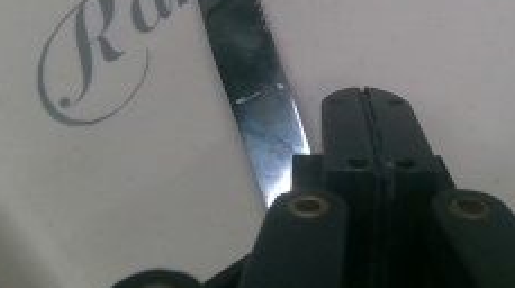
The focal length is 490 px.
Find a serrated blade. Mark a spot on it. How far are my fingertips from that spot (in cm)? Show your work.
Where the fingertips would meet: at (352, 133), depth ≈ 11.4 cm
Serrated blade: at (235, 21), depth ≈ 12.6 cm
Ahead = object depth - fingertip depth = 12.6 - 11.4 = 1.2 cm
Right of the fingertips ≈ -2.9 cm
Down from the fingertips ≈ -2.8 cm
Distance = √(ahead² + right² + down²) = √(1.2² + (-2.9)² + (-2.8)²) = 4.2 cm
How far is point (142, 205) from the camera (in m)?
0.112
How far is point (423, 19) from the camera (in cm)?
12.6
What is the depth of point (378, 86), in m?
0.120
